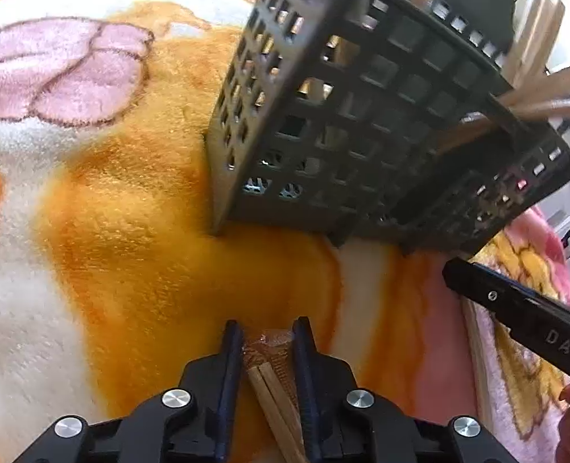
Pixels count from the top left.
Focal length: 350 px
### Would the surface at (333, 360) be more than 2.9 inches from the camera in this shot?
Yes

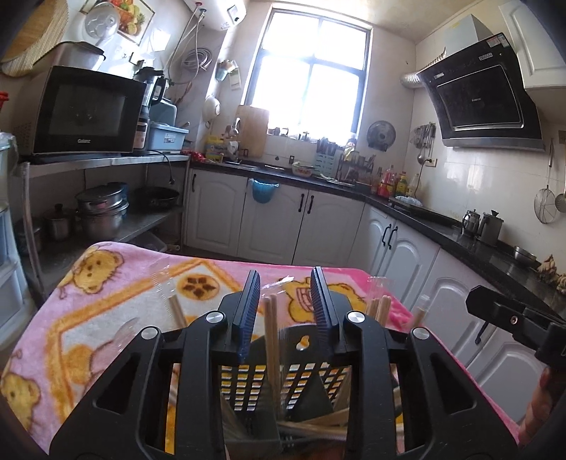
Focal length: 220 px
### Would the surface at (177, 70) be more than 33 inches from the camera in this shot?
Yes

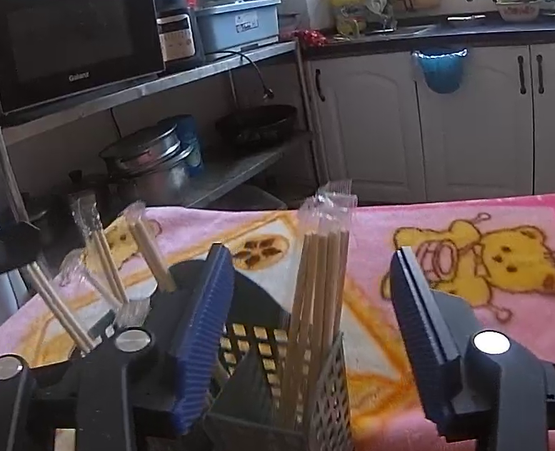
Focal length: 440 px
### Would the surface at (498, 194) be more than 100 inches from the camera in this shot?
No

